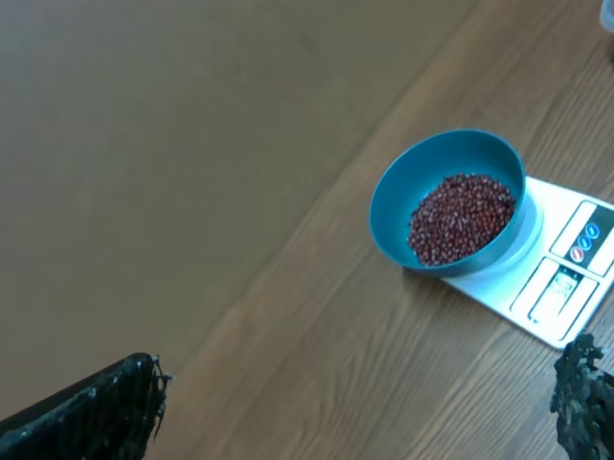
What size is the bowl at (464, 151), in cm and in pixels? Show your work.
Real size ~ 16.2 cm
Opposite edges: (371, 203), (522, 203)
Apparent size = 522 - 371 = 151 px
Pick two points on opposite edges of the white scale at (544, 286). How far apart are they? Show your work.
Real size ~ 15.0 cm
Opposite edges: (505, 317), (584, 196)
Apparent size = sqrt((584 - 505)**2 + (317 - 196)**2) = 145 px
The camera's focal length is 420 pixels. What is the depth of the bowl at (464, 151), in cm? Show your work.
Depth = focal length * real size / apparent size = 420 * 16.2 / 151 = 45.1 cm
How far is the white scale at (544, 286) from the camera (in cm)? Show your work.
Depth = focal length * real size / apparent size = 420 * 15.0 / 145 = 43.4 cm
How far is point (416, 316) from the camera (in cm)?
48.7
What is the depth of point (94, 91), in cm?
45.2
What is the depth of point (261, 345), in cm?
59.2
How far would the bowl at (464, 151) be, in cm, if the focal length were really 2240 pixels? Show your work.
Depth = focal length * real size / apparent size = 2240 * 16.2 / 151 = 240.3 cm
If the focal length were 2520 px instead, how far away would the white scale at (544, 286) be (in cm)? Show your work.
Depth = focal length * real size / apparent size = 2520 * 15.0 / 145 = 260.7 cm
